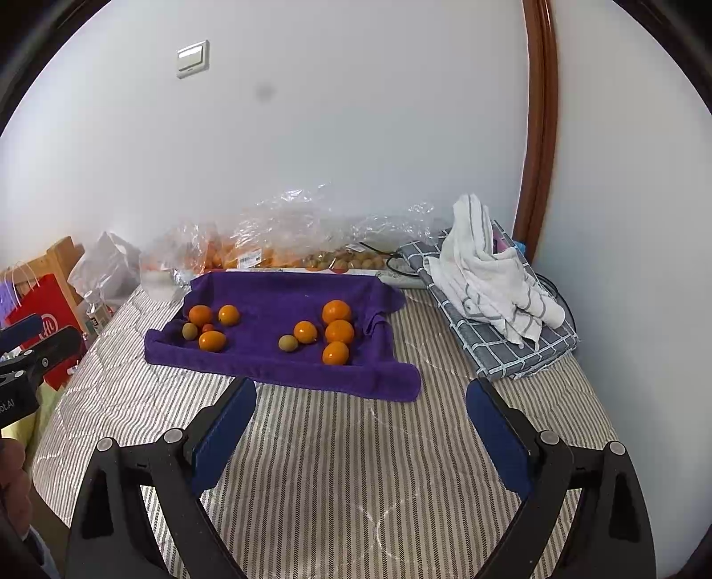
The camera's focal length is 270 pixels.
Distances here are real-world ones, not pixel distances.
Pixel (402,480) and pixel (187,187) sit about 71.8cm from each other.
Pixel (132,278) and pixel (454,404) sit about 82.3cm from each other.
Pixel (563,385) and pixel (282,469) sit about 38.8cm from each other.
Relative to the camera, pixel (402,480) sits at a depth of 22.7cm.
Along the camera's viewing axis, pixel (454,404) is 30.1cm out.
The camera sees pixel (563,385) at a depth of 31.0cm.
